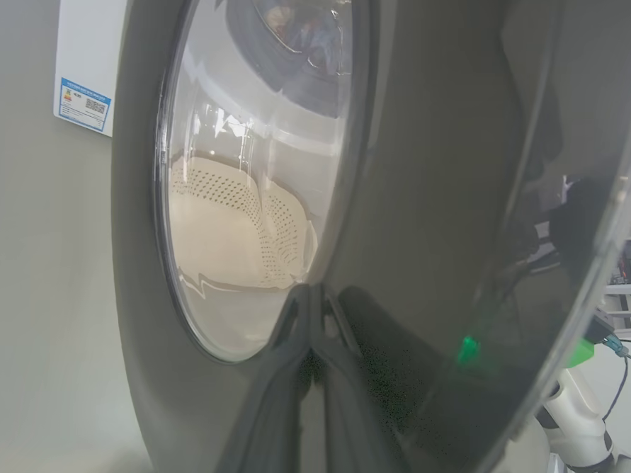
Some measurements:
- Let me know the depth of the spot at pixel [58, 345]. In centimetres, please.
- 50.7 centimetres.
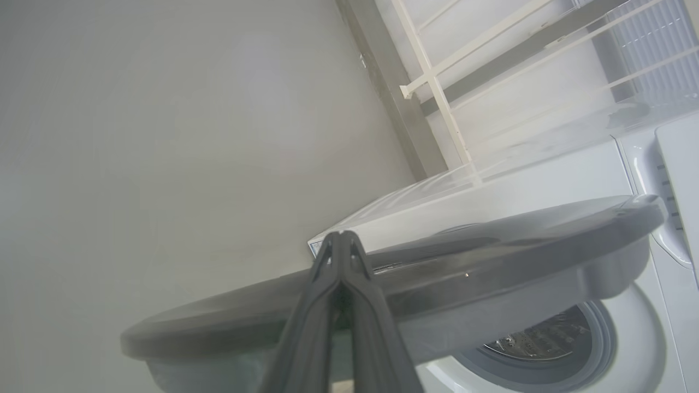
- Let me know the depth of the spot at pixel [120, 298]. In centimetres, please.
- 45.3 centimetres.
